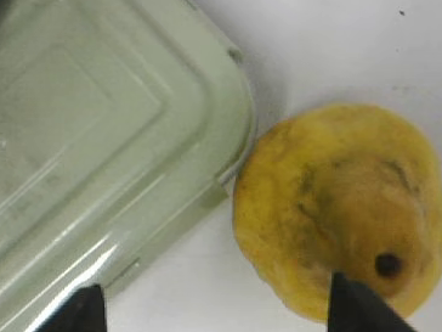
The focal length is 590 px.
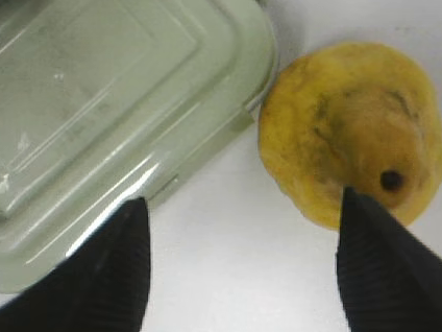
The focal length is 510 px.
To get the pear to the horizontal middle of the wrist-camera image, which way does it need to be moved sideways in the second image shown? left
